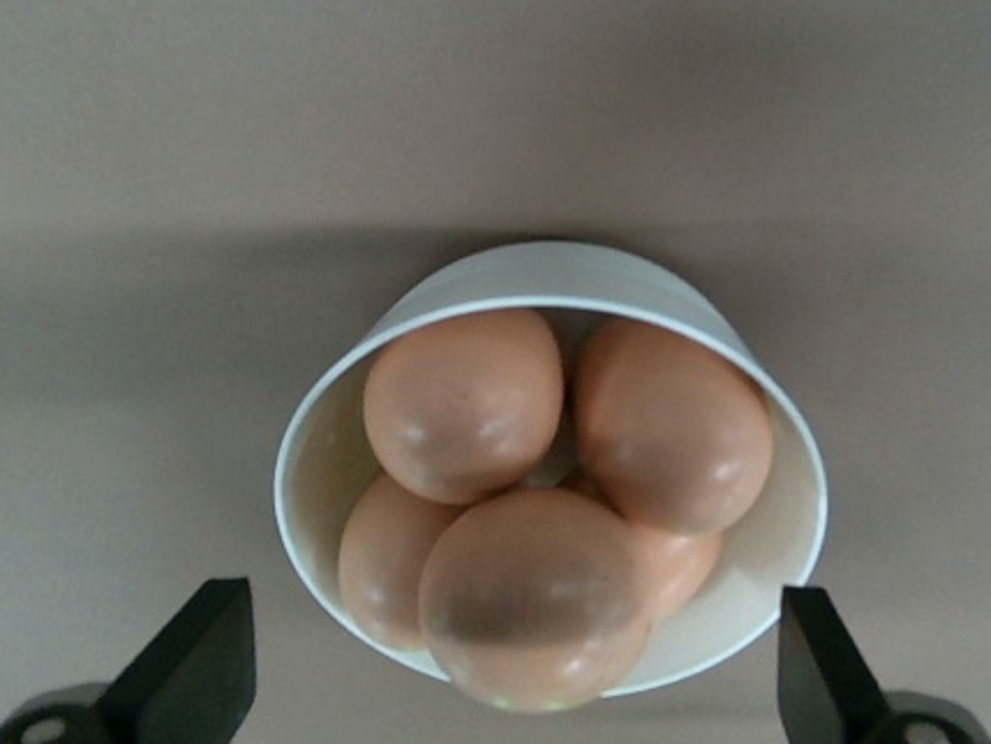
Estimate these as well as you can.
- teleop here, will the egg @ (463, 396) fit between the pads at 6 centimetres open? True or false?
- true
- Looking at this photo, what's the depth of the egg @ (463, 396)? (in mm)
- 172 millimetres
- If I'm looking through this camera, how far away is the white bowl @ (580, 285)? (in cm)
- 17.4 centimetres
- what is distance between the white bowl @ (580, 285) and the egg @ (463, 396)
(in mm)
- 31 millimetres
